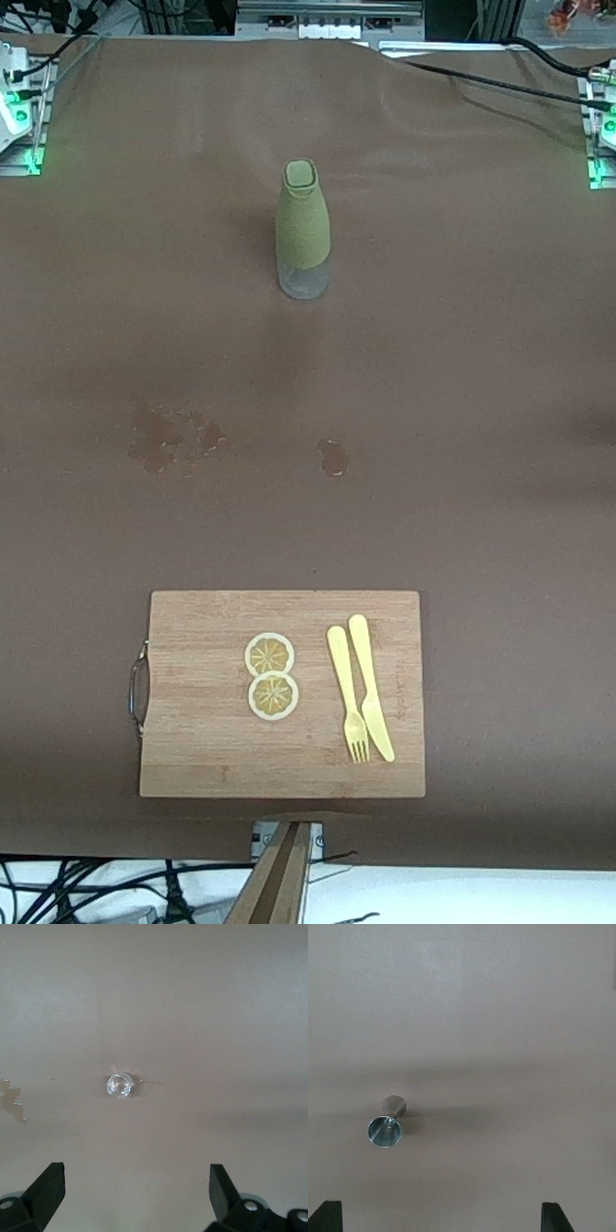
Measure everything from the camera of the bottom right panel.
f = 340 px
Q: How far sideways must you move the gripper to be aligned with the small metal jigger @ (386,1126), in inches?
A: It comes to 4.2 inches left.
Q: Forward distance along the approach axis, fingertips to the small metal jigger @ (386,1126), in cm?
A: I'd say 33.8 centimeters.
